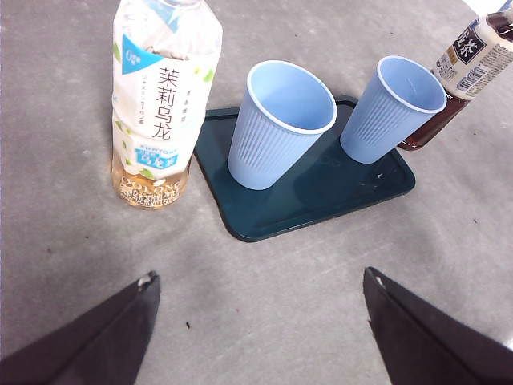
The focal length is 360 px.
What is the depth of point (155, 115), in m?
0.23
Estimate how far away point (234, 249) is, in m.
0.34
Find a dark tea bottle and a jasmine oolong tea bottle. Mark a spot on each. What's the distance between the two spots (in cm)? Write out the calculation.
Dark tea bottle: pixel (469, 67), depth ~ 38.4 cm
Jasmine oolong tea bottle: pixel (161, 103), depth ~ 22.3 cm
Offset in the image plane ~ 28.9 cm
Depth offset = 38.4 - 22.3 = 16.1 cm
Total distance = sqrt(offset in the image plane**2 + depth offset**2) = sqrt(28.9**2 + 16.1**2) = 33.1 cm
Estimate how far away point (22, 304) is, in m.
0.26
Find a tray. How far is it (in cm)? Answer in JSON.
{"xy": [320, 192], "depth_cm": 40.2}
